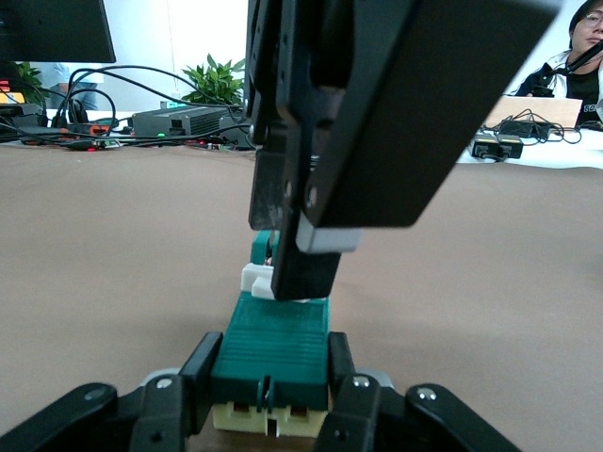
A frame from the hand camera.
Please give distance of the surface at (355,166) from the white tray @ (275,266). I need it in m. can't see any white tray
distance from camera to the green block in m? 0.147 metres
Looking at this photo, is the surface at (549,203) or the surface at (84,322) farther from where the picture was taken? the surface at (549,203)
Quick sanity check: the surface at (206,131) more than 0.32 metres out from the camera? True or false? true
